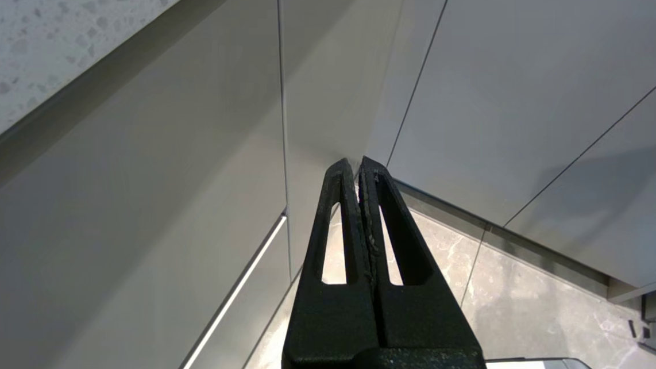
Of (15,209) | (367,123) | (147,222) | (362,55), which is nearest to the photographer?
(15,209)

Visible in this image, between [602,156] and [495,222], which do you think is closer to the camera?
[602,156]

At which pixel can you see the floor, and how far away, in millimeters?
[529, 306], 923 millimeters

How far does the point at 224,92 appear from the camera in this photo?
0.860 feet

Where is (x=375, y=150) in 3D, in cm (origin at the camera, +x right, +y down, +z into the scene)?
(11.4, -8.5, 92.8)

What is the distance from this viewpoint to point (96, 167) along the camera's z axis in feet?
0.62

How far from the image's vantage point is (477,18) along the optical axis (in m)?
0.57

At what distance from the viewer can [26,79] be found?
122mm

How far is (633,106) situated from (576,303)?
58.8 cm

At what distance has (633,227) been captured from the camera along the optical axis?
0.73 m

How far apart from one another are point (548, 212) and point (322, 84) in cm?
64.6

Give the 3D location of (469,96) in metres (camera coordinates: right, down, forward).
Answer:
(0.256, -0.160, 0.680)

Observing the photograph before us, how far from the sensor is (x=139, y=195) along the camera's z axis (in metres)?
0.23

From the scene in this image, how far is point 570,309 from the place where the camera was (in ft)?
3.06

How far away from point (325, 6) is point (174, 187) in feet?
0.70

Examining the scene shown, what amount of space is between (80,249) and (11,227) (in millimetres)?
46

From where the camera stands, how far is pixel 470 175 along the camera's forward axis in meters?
0.84

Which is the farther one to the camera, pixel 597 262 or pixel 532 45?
pixel 597 262
